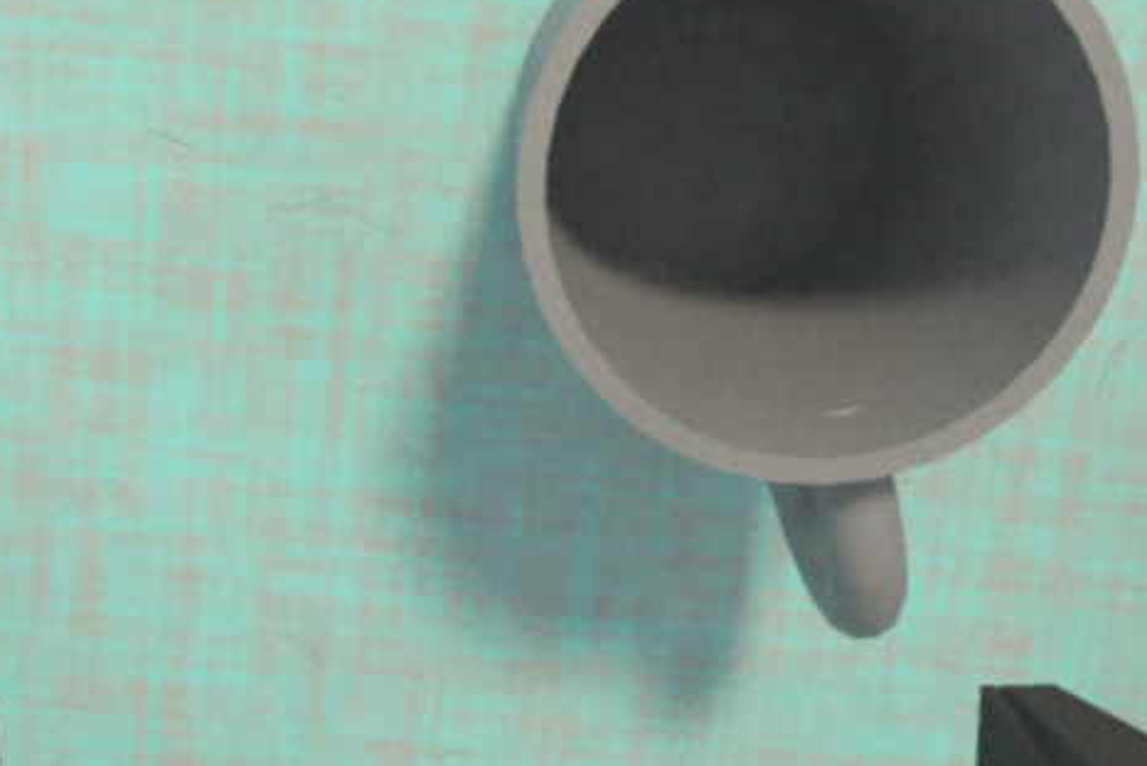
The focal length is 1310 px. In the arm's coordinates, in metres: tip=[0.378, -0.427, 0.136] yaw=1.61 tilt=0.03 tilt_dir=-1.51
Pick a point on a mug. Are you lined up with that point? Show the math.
Mug: pixel (825, 193)
Going straight down, the gripper lands at: (499, 411)
Gap right in the picture ≈ 0.058 m
Gap up in the picture ≈ 0.040 m
Picture right, in the arm's axes = (cos(yaw), sin(yaw)) = (cos(1.61), sin(1.61)) = (-0.039, 0.999)
Picture up, in the arm's axes = (-sin(yaw), cos(yaw)) = (-0.999, -0.039)
Move = gap right × picture right + gap up × picture up = 0.058 × (-0.039, 0.999) + 0.040 × (-0.999, -0.039) = (-0.042, 0.056) m
Target = tip + move = (0.378, -0.427) + (-0.042, 0.056) = (0.336, -0.371) m
Distance to move = √((-0.042)² + 0.056²) = 0.070 m
Lined up (within 0.02 m)? 0.070 ≥ 0.02, so no
